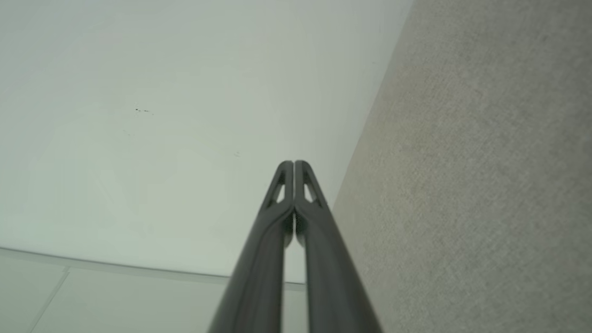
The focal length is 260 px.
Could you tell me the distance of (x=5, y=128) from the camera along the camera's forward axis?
0.587 metres

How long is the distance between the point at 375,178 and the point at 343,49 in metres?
0.345

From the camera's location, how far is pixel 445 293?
20.0 cm

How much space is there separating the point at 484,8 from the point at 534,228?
162mm

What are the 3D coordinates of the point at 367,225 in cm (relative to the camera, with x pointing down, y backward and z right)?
(7.8, -35.4, 9.5)

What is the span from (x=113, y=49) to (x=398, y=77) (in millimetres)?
560

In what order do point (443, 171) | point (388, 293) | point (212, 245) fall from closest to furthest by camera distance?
point (443, 171), point (388, 293), point (212, 245)

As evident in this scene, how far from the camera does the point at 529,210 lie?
14.7 cm

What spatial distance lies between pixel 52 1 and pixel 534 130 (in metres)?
0.740

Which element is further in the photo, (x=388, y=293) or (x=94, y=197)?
(x=94, y=197)

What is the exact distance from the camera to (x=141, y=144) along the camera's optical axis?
0.652 m

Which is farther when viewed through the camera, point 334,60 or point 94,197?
point 94,197

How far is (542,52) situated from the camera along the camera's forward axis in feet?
0.477

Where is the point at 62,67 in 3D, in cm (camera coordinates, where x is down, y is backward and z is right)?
(-21.2, -52.6, -50.1)

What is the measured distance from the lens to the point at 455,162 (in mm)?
204

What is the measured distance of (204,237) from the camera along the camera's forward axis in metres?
0.891

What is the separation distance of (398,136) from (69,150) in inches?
30.42

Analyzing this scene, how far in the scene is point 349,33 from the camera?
54.4cm

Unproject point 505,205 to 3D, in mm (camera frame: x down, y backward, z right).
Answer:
(24, -161, 129)

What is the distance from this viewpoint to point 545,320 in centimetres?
13.3

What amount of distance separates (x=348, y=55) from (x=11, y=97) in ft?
2.520

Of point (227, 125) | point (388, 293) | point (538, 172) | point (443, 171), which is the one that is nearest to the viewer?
point (538, 172)

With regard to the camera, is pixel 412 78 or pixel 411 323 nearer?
pixel 411 323
